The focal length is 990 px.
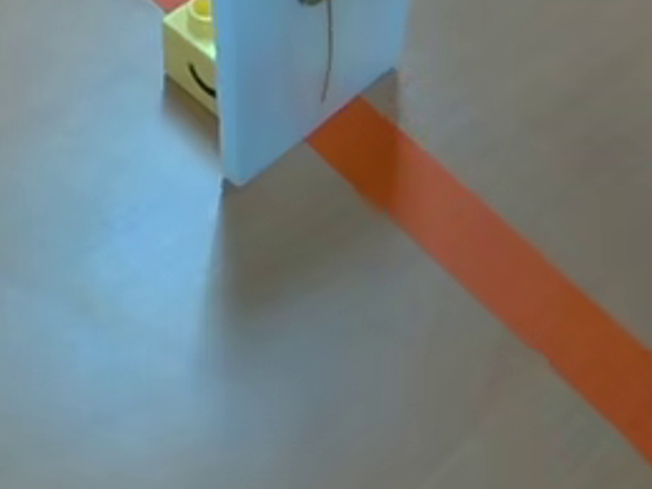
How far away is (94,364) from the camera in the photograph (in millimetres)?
200

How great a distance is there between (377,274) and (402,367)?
2.2 cm

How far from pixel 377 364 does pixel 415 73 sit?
0.079 meters

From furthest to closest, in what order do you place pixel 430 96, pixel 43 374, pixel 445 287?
1. pixel 430 96
2. pixel 445 287
3. pixel 43 374

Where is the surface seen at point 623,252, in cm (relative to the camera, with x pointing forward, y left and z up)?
(22.9, -6.6, -0.1)

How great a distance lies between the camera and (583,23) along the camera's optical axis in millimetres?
262

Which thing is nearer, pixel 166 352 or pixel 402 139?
pixel 166 352

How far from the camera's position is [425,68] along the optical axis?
0.248m

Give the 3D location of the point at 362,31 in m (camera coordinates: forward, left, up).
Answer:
(0.222, -0.008, 0.048)

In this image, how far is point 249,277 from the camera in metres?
0.214

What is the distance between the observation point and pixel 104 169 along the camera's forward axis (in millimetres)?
222

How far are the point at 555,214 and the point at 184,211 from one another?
0.085 metres

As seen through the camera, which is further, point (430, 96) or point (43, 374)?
point (430, 96)

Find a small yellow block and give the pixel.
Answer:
[191, 48]

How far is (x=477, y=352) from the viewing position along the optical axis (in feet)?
0.696

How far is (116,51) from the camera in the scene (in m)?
0.239

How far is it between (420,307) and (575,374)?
3.4cm

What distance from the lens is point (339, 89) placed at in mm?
231
